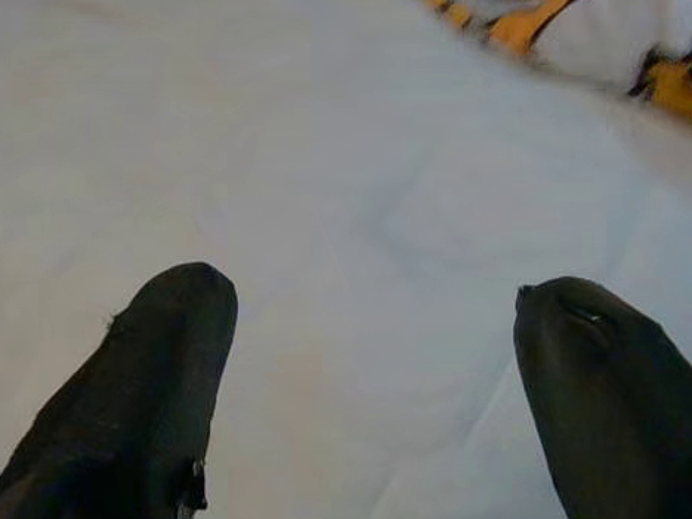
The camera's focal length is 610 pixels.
1. What's the depth of the surface at (587, 339) in this frame?
8.0 centimeters
2. camera to the surface at (361, 24) distance pls
51.6 centimeters
3. Estimate the distance between the camera and the surface at (323, 182).
38.1 centimeters
4. Camera-to-surface at (283, 48) range?
49.8 centimeters
5. Tell me the distance from the viewpoint to the surface at (8, 287).
33.7 centimeters
6. Find the distance between the surface at (346, 314) and the camera.
31.4 centimeters
7. Can you tell if the surface at (410, 324) is more than 40 centimeters away from the camera?
Nope
8. What's the length of the vector from the surface at (346, 314) to the surface at (283, 48)?
27.8 centimeters
